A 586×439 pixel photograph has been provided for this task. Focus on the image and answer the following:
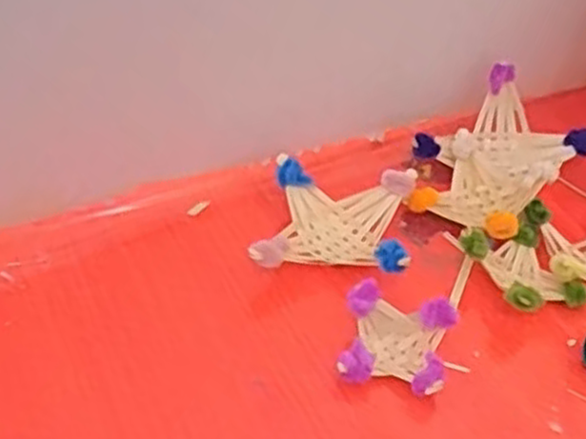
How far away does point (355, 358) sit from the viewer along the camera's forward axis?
14.66 inches

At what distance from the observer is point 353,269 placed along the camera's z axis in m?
0.430

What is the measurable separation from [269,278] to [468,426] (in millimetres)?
145

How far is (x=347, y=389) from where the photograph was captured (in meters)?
0.375

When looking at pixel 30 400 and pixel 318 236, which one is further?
pixel 318 236

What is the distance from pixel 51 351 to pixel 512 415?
0.765 feet

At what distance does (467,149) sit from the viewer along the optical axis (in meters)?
0.490

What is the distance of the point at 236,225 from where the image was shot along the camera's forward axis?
474 mm

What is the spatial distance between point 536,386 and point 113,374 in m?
0.216

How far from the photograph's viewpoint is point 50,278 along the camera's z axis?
424mm

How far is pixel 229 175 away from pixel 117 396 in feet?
0.558

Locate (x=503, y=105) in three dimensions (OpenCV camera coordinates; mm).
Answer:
(143, -77, 509)

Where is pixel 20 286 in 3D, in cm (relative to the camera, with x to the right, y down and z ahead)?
(-14.5, 3.7, 41.7)

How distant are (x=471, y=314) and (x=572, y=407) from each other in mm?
76

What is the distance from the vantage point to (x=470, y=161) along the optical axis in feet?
1.605

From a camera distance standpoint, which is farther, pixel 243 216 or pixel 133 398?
pixel 243 216

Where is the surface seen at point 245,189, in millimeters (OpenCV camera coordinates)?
(-30, -18, 488)

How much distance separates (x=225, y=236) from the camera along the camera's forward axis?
1.530ft

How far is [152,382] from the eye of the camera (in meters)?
0.379

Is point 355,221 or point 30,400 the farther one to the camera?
point 355,221

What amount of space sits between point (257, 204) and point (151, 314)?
110 millimetres
